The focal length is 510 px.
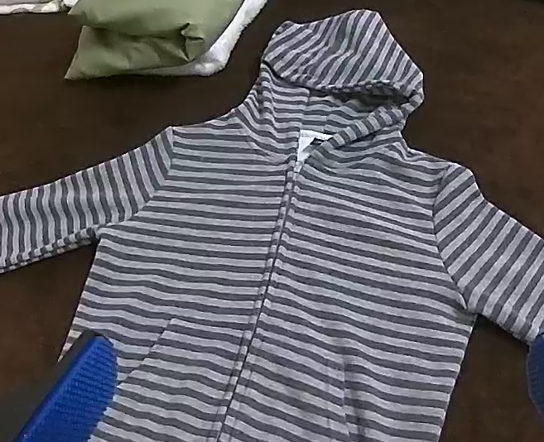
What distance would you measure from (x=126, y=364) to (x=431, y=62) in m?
0.605

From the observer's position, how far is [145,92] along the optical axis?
0.780 m

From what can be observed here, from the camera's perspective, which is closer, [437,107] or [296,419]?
[296,419]

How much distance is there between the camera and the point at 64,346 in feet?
1.833

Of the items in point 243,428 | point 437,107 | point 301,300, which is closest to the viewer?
point 243,428

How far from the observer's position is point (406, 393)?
488mm

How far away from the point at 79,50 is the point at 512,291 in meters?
0.726

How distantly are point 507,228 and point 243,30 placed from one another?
0.529 m

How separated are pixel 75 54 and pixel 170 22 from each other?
218mm

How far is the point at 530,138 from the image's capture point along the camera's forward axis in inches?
25.78

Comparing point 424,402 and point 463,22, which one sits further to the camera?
point 463,22

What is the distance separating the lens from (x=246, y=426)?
0.478 metres

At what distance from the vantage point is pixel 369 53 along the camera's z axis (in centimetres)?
72.5

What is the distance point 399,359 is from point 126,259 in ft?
1.080

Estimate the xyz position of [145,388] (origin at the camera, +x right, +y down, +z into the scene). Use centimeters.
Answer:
(-13.3, 17.4, 51.4)

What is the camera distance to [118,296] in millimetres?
580

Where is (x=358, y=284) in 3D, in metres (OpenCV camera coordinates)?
(0.092, 0.069, 0.559)

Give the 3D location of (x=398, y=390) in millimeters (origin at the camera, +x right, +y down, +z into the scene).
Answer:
(123, 169, 491)

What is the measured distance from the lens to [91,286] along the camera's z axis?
1.930ft

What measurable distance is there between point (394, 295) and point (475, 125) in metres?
0.291

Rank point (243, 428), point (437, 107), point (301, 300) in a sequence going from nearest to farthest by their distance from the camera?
1. point (243, 428)
2. point (301, 300)
3. point (437, 107)

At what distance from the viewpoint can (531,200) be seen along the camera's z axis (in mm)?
602

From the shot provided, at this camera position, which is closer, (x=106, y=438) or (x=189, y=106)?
(x=106, y=438)
